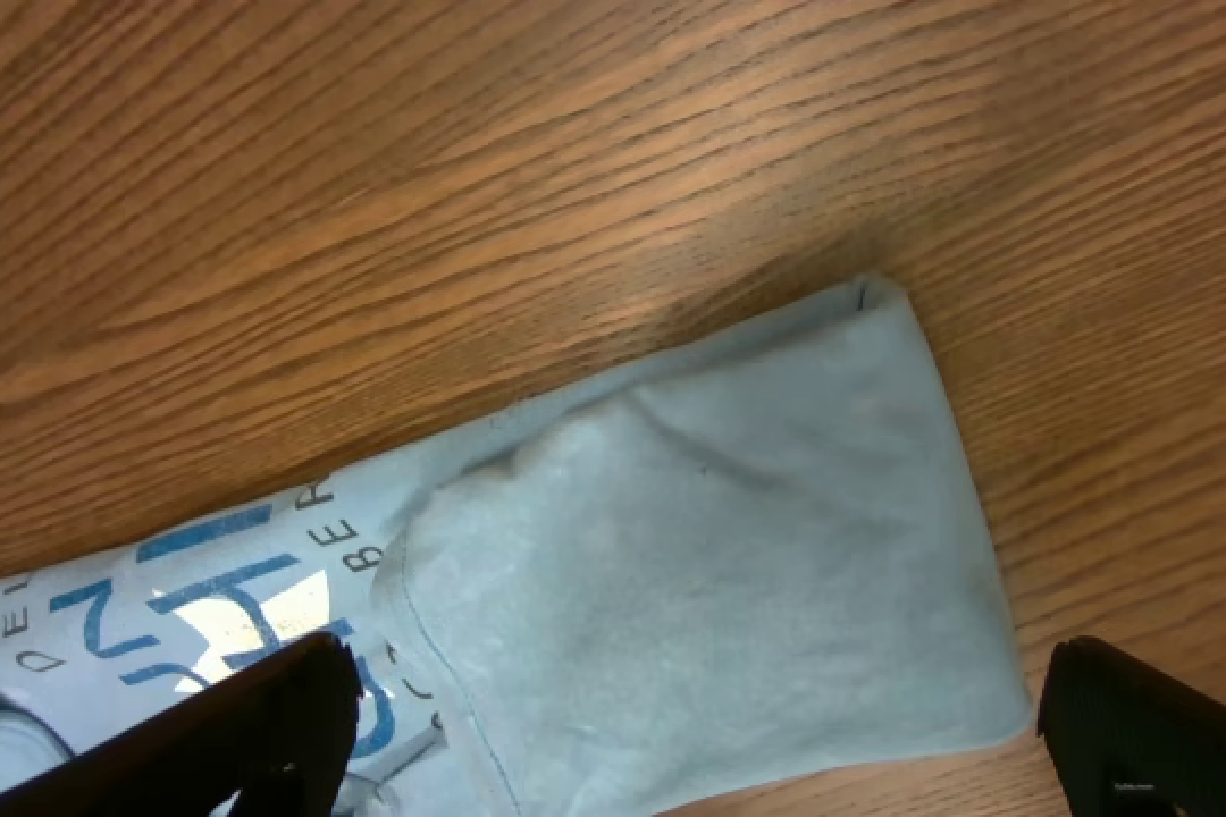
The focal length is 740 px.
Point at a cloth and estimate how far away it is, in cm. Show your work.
Pixel: (693, 609)
Opposite edges: (424, 677), (975, 499)
Span in pixels = √((975 − 424)² + (677 − 499)²) = 579 px
Physical span ≈ 18.1 cm
Distance = focal length × physical span ÷ span in pixels = 740 × 18.1 ÷ 579 = 23.1 cm
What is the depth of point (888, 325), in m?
0.209
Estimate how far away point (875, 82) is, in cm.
21.6
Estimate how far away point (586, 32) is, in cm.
22.2
